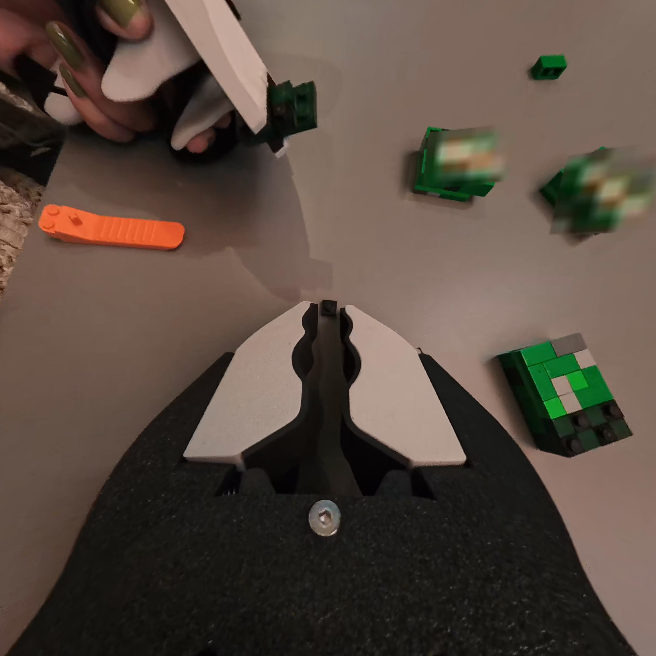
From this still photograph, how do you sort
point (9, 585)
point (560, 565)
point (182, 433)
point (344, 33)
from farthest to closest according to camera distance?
point (344, 33) > point (9, 585) > point (182, 433) > point (560, 565)

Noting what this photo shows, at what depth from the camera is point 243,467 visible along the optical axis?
62 millimetres

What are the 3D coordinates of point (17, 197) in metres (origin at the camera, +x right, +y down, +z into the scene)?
(-0.188, -0.079, 0.167)

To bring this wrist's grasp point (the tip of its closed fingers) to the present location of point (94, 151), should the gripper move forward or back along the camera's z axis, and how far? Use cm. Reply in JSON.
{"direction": "forward", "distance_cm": 2.6}

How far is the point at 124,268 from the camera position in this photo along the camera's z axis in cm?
15.3

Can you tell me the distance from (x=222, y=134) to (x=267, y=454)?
0.182m

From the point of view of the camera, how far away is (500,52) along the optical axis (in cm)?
19.3

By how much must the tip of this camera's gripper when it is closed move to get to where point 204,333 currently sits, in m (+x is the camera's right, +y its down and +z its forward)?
(-0.065, 0.013, 0.002)

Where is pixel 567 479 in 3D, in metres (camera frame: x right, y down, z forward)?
(0.114, 0.072, 0.132)

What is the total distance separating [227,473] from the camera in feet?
0.198

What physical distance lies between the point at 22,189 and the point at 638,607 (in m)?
0.460

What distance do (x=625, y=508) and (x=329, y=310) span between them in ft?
0.552

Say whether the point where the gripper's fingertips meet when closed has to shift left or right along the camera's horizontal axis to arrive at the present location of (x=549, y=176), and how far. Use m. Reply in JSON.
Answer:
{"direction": "right", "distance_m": 0.137}

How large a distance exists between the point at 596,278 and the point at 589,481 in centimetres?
10.7

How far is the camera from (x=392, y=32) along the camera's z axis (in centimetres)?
19.6

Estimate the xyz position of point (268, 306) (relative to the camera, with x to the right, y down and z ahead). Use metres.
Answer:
(-0.032, -0.012, 0.150)

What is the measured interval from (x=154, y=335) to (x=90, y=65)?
0.124 meters

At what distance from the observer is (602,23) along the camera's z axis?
0.201 metres

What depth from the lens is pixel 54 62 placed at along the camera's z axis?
5.51 inches

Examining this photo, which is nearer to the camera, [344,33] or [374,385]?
[374,385]

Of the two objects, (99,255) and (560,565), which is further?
(99,255)

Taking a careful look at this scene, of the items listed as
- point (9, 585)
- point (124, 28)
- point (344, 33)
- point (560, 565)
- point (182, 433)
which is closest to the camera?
point (560, 565)

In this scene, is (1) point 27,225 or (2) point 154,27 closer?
(2) point 154,27

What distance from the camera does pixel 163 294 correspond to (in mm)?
150

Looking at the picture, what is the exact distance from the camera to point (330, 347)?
145mm

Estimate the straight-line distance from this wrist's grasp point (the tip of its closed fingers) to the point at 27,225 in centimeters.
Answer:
19.2

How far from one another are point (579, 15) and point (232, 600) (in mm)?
372
